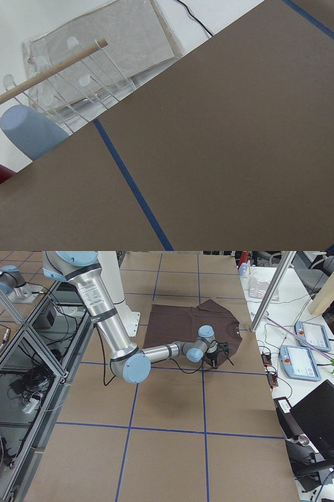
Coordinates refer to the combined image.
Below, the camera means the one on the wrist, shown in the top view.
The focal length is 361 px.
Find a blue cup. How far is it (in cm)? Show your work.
Position in the image: (27, 132)
Edge pixels: (9, 108), (50, 149)
Apparent size = √((50 − 9)² + (149 − 108)²) = 58 px
True size ≈ 9.4 cm
Distance = focal length × true size ÷ apparent size = 361 × 9.4 ÷ 58 = 58.5 cm
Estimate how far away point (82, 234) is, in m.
0.54
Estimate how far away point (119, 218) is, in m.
0.53
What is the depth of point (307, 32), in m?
0.61
